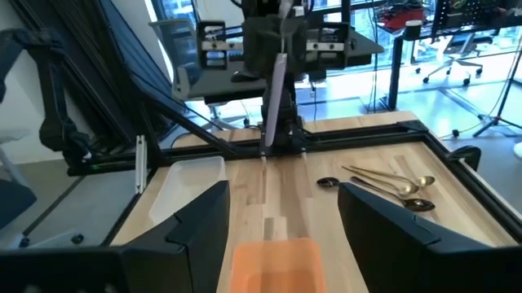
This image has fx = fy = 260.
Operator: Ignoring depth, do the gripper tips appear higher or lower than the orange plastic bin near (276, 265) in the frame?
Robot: Higher.
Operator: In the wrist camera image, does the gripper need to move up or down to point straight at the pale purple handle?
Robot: Up.
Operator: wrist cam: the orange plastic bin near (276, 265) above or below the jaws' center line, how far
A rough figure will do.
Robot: Down 11 inches.
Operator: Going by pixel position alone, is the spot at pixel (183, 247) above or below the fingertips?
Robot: Below.
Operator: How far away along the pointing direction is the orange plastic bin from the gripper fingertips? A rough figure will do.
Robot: 9 inches.
